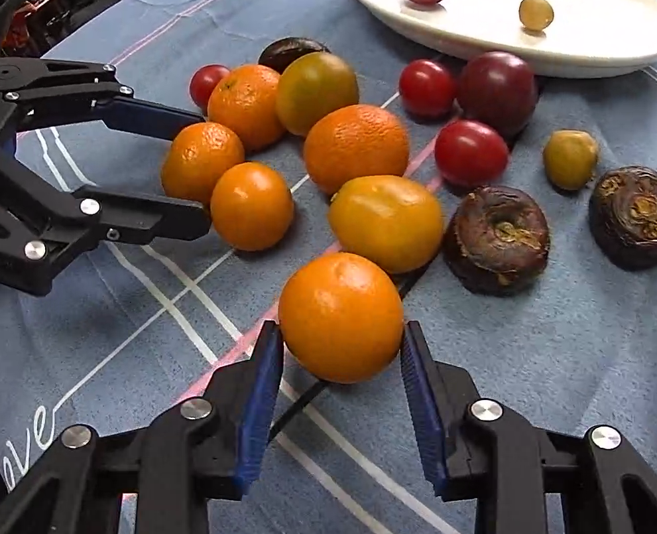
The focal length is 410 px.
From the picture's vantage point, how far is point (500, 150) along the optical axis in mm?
154

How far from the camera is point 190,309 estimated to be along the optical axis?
162 millimetres

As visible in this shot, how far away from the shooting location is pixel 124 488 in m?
0.066

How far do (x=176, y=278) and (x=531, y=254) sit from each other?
14.4 centimetres

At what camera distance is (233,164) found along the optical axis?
174 mm

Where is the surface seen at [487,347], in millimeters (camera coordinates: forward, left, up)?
(136, -56, -29)

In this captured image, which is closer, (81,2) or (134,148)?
(134,148)

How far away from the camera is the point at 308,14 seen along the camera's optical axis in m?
0.280

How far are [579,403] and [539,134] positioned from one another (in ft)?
0.436

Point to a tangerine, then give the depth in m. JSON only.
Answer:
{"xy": [341, 317], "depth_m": 0.108}

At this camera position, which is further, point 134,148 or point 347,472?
point 134,148

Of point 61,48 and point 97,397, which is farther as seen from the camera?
point 61,48

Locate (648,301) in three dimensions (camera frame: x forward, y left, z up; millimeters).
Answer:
(127, -128, -17)

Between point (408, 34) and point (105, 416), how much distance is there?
0.251m

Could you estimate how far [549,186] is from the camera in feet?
0.546

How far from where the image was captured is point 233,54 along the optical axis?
0.871ft

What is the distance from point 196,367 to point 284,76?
0.131 m

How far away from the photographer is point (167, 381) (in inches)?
5.75
